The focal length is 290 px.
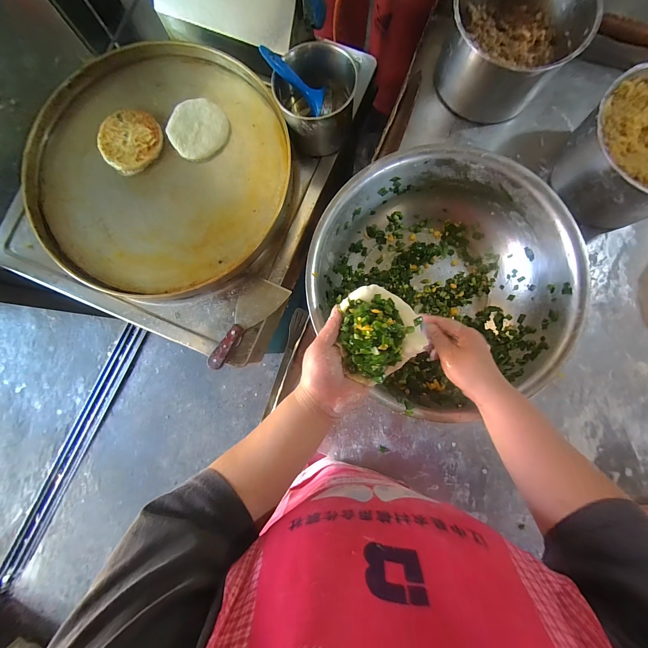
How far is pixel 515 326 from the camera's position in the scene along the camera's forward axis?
47.4 centimetres

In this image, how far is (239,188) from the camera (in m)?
0.584

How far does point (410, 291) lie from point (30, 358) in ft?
5.261

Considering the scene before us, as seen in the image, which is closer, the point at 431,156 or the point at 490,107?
the point at 431,156

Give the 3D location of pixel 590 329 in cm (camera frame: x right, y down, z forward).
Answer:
(46.0, 0.9, 50.3)

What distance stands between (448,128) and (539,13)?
0.219 m

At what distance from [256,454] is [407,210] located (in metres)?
0.441

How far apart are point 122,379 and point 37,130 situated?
38.31 inches

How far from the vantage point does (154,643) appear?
0.174 m

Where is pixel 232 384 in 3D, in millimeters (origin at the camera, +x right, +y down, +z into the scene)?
(-397, 257, 1251)

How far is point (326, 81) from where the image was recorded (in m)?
0.573

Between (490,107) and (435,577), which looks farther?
(490,107)

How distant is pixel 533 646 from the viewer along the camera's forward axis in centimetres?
17.6

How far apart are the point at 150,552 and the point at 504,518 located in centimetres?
51.1

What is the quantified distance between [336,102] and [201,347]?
0.575 meters

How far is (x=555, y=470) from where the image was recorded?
30.2cm

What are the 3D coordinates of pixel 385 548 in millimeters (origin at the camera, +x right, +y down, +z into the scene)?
(49, 179, 233)

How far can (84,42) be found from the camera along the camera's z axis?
2.137 feet

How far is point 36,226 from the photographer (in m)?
0.563

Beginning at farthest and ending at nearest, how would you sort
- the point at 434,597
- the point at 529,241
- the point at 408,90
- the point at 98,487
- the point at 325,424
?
1. the point at 98,487
2. the point at 408,90
3. the point at 529,241
4. the point at 325,424
5. the point at 434,597

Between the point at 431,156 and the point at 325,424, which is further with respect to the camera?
the point at 431,156

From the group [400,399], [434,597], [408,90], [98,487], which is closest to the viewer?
[434,597]

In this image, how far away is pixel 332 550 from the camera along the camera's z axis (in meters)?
0.224
